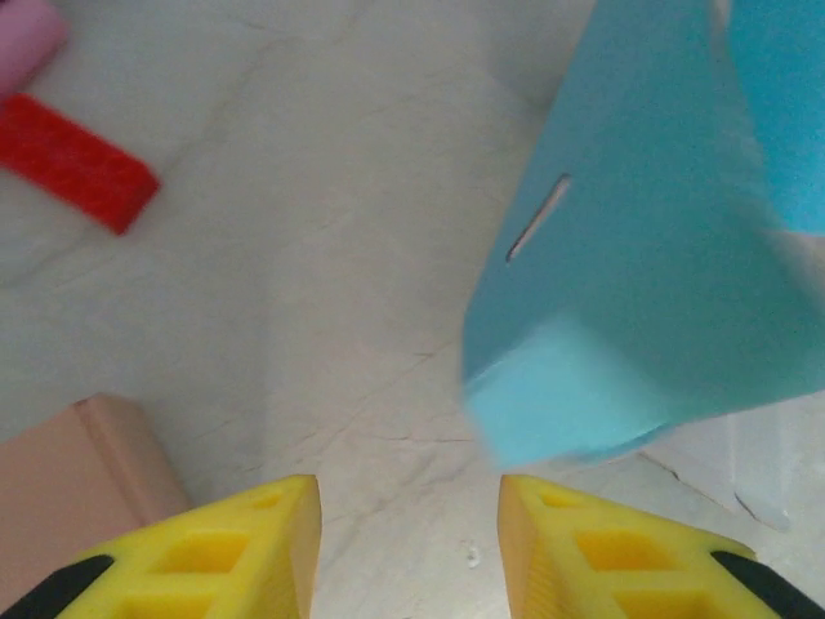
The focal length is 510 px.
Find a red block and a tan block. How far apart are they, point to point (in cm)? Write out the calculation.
Red block: pixel (77, 160), depth: about 21.2 cm
Tan block: pixel (77, 484), depth: about 16.8 cm
Gap in the image plane: about 12.5 cm
Depth gap = 21.2 - 16.8 = 4.4 cm
Total distance = sqrt(gap in the image plane^2 + depth gap^2) = sqrt(12.5^2 + 4.4^2) = 13.3 cm
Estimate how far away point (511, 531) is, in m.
0.084
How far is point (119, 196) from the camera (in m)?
0.214
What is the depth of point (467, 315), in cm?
24.6
